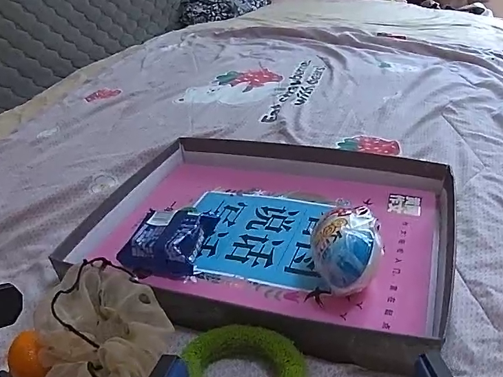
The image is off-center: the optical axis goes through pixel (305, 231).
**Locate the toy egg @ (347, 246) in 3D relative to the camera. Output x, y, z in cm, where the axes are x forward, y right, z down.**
(27.1, 2.8, -0.3)

